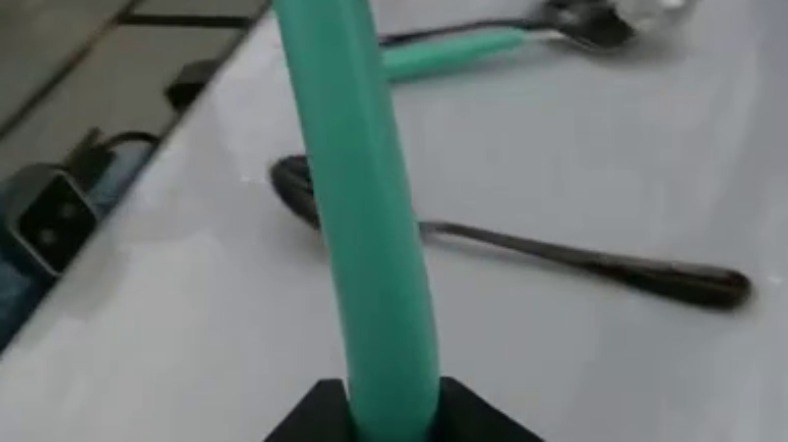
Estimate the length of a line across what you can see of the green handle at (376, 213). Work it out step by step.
Physical size ≈ 1.1 cm
Edge pixels: (322, 223), (410, 208)
Size in pixels = √((410 - 322)² + (223 - 208)²) = 89 px
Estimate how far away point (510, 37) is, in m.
0.357
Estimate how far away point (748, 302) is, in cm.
24.0
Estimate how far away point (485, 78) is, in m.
0.361
